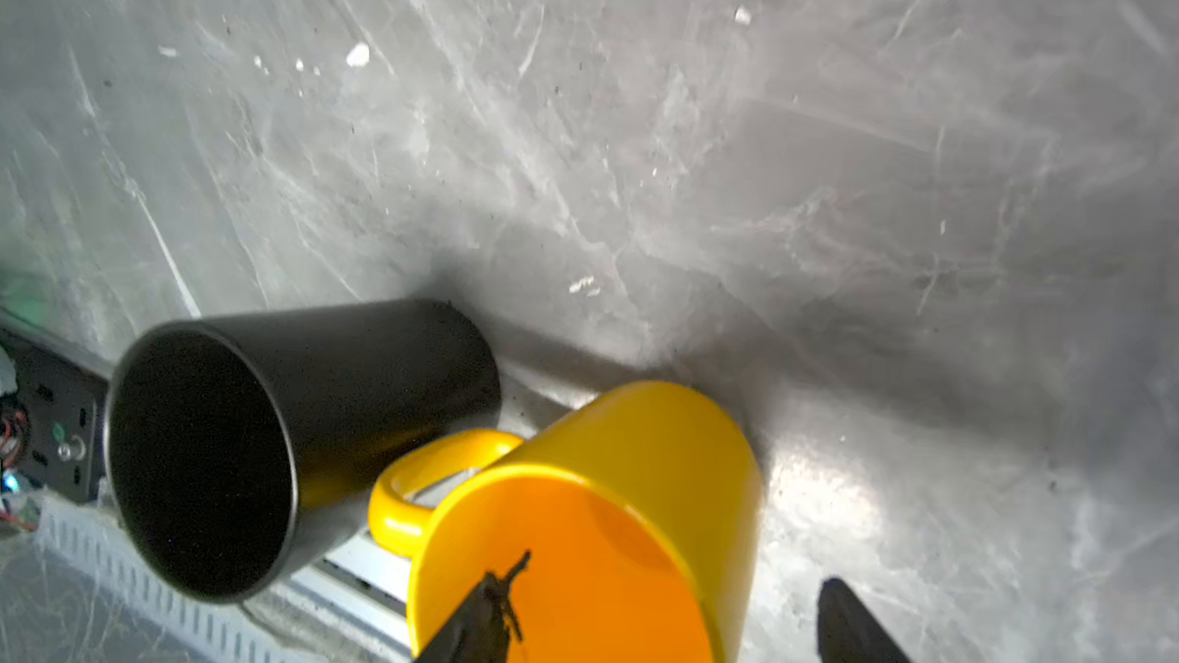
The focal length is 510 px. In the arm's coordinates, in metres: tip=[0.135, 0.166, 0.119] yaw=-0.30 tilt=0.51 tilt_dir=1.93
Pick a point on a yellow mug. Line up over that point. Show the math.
Yellow mug: at (629, 494)
Going straight down, the gripper lands at: (686, 538)
Offset right in the picture ≈ -0.010 m
Offset up in the picture ≈ 0.012 m
Picture right, in the arm's axes = (cos(yaw), sin(yaw)) = (cos(-0.30), sin(-0.30)) = (0.955, -0.296)
Picture up, in the arm's axes = (-sin(yaw), cos(yaw)) = (0.296, 0.955)
Move = offset right * picture right + offset up * picture up = -0.010 * (0.955, -0.296) + 0.012 * (0.296, 0.955) = (-0.006, 0.014) m
New position = tip + move = (0.135, 0.166) + (-0.006, 0.014) = (0.129, 0.180) m
Length of the move = sqrt((-0.006)^2 + 0.014^2) = 0.015 m
Lined up before moving (within 0.02 m)? 0.015 < 0.02, so yes
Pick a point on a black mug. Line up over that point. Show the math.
Black mug: at (292, 449)
Going straight down, the gripper lands at: (686, 538)
Offset right in the picture ≈ -0.105 m
Offset up in the picture ≈ 0.012 m
Picture right, in the arm's axes = (cos(yaw), sin(yaw)) = (cos(-0.30), sin(-0.30)) = (0.955, -0.296)
Picture up, in the arm's axes = (-sin(yaw), cos(yaw)) = (0.296, 0.955)
Move = offset right * picture right + offset up * picture up = -0.105 * (0.955, -0.296) + 0.012 * (0.296, 0.955) = (-0.097, 0.043) m
New position = tip + move = (0.135, 0.166) + (-0.097, 0.043) = (0.038, 0.209) m
Length of the move = sqrt((-0.097)^2 + 0.043^2) = 0.106 m
Lined up before moving (within 0.02 m)? 0.106 >= 0.02, so no
